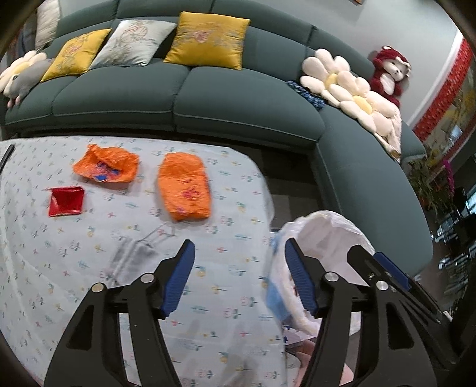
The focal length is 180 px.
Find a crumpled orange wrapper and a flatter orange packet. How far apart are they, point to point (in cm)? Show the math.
Crumpled orange wrapper: at (109, 161), depth ≈ 28.8 cm
Flatter orange packet: at (184, 186), depth ≈ 29.5 cm
Offset across the image ≈ 17.1 cm
Depth offset = 29.5 - 28.8 = 0.7 cm
Straight-line distance = sqrt(offset across the image^2 + depth offset^2) = sqrt(17.1^2 + 0.7^2) = 17.1 cm
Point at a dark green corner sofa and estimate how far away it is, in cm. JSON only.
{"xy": [238, 98], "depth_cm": 69.2}
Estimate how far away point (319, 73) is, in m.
0.97
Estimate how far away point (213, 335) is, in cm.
19.7
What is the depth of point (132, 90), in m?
0.59
